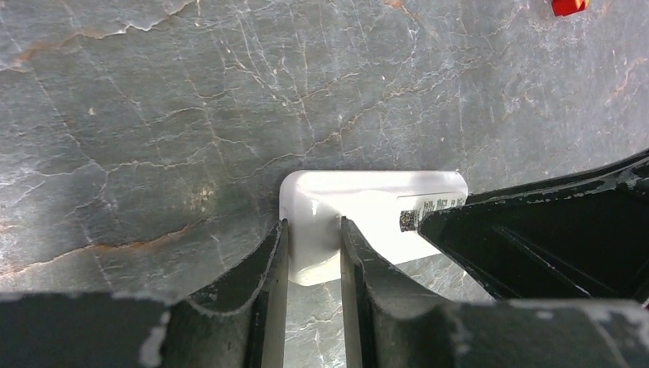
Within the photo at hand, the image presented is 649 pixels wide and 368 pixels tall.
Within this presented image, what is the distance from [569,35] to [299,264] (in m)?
0.372

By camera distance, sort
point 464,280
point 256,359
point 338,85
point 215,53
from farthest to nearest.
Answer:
point 464,280
point 338,85
point 215,53
point 256,359

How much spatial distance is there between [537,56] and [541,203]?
0.239 metres

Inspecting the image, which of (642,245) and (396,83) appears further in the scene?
(396,83)

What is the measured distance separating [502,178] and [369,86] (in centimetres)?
15.2

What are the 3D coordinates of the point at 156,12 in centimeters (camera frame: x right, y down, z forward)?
(-6.2, -6.3, 12.9)

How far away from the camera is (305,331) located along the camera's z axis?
0.172 metres

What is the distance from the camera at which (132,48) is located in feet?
0.409

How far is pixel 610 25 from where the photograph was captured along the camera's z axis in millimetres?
423

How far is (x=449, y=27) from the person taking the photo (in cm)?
23.4

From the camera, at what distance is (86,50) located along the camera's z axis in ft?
0.382

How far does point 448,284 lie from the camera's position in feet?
0.794

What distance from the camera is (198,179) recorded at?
14.0cm

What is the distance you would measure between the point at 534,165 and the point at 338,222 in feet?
0.797

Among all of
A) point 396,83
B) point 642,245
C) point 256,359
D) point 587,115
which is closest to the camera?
point 256,359

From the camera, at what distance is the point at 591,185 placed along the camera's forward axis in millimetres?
121

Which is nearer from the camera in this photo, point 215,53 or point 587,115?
point 215,53

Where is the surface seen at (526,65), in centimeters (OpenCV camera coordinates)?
(17.1, -10.0, 30.0)

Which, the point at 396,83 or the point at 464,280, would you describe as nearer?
the point at 396,83

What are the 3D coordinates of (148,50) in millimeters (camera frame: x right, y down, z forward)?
(-64, -49, 128)

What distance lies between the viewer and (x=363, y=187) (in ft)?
0.536

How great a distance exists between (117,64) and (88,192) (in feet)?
0.148

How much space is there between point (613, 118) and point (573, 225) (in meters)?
0.424
